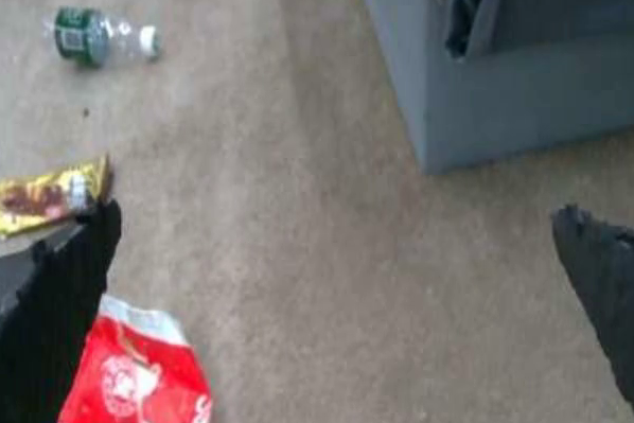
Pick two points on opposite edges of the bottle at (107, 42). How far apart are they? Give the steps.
True size: about 15.9 cm
Opposite edges: (50, 25), (157, 57)
Apparent size = sqrt((157 - 50)^2 + (57 - 25)^2) = 112 px
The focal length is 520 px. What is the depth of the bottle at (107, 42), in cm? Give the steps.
Depth = focal length * true size / apparent size = 520 * 15.9 / 112 = 73.8 cm
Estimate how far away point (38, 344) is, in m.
0.086
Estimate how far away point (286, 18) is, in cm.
77.7
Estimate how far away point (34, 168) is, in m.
0.684
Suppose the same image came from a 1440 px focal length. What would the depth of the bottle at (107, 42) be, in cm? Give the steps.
Depth = focal length * true size / apparent size = 1440 * 15.9 / 112 = 204.4 cm
